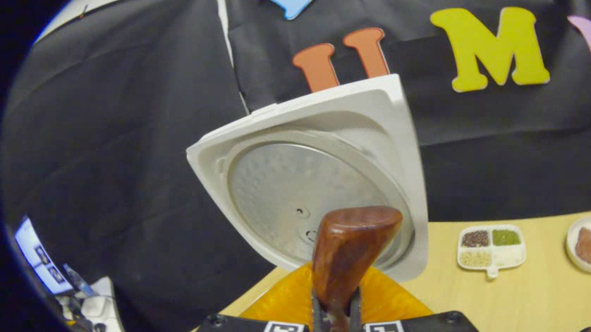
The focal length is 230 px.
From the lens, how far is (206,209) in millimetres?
883

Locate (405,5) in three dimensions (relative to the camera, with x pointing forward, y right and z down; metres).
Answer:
(0.452, 0.297, -0.550)

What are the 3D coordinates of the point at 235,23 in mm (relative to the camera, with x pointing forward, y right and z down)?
(725, -268, -645)

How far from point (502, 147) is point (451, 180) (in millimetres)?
215

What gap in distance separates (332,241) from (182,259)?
3.057 ft

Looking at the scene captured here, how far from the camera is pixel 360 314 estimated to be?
0.241ft

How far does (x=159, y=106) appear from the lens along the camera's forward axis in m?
0.796

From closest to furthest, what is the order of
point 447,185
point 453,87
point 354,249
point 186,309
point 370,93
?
1. point 354,249
2. point 370,93
3. point 453,87
4. point 447,185
5. point 186,309

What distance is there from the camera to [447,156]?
581mm

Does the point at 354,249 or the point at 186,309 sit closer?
the point at 354,249

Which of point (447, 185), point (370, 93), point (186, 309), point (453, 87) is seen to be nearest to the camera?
point (370, 93)

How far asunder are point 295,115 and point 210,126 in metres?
0.895

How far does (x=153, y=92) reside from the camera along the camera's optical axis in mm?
778

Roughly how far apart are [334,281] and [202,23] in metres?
1.160

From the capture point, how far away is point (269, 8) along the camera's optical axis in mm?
645

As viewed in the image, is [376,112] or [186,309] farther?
[186,309]

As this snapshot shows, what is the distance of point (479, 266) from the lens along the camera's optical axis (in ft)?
0.990

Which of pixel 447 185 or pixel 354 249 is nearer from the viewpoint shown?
pixel 354 249

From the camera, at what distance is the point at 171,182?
80.8 centimetres

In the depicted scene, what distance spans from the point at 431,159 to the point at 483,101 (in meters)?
0.270

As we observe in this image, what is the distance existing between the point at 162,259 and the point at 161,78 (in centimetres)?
84.2

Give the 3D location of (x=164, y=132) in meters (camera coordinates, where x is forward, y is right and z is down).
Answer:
(0.810, -0.539, -0.153)

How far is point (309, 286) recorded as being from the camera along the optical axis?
10.3 centimetres
